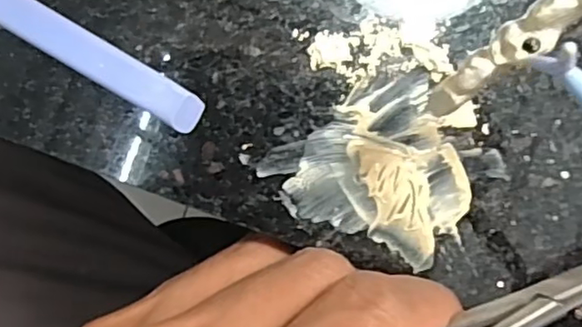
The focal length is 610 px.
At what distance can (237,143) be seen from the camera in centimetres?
14.7

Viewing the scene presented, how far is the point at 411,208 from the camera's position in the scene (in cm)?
15.3

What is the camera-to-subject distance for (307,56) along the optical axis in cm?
14.8

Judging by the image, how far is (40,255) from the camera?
1.382ft

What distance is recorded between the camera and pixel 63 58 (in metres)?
0.138

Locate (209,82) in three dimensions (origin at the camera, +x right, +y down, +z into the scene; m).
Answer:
(-0.020, -0.020, 0.146)

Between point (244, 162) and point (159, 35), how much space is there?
0.037 metres

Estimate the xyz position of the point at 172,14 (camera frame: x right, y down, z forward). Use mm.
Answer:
(-29, -36, 144)

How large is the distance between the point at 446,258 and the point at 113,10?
10.0cm

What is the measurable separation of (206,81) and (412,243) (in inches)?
2.48

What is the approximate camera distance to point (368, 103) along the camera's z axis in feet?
0.493

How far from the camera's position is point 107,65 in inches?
5.47

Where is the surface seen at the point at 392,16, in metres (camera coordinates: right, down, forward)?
(0.023, -0.035, 0.149)

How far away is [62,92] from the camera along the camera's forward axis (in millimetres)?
141

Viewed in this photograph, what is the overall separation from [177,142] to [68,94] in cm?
2.9

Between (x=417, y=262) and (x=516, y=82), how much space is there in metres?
0.048

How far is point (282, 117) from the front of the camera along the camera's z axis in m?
0.148
